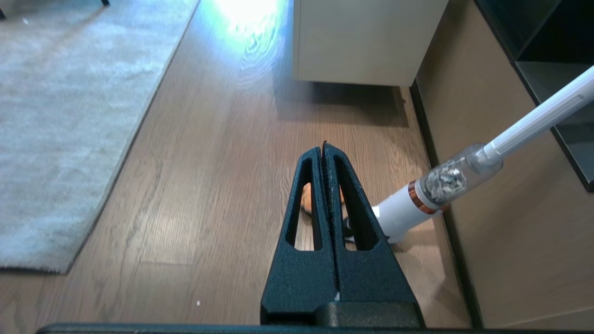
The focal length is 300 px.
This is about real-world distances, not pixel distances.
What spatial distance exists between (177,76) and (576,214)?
1151mm

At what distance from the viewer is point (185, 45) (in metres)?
1.200

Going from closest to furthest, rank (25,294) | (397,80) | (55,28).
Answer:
(25,294)
(397,80)
(55,28)

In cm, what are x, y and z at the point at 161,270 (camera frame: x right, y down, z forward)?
(-31.5, 24.2, 70.1)

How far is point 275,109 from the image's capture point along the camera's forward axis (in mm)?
1020

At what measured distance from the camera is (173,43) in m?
1.202

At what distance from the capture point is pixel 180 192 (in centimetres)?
82.1

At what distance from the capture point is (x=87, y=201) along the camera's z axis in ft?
2.590

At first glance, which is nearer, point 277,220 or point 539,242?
point 539,242

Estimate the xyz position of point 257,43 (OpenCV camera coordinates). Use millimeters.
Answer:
(-154, -527, 1234)

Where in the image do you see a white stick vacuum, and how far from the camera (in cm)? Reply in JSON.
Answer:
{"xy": [436, 195], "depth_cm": 54.2}

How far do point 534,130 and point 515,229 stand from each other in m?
0.213

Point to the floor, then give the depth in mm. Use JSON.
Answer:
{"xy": [222, 185], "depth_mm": 840}

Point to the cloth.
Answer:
(307, 197)

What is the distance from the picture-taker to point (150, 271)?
2.293 feet

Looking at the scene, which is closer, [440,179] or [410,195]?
[440,179]

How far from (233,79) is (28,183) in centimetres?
69.3

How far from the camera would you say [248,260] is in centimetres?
72.5

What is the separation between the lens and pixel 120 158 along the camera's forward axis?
2.866ft

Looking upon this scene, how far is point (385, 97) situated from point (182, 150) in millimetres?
733

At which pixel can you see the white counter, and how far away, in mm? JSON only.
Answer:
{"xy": [366, 42], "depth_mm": 828}
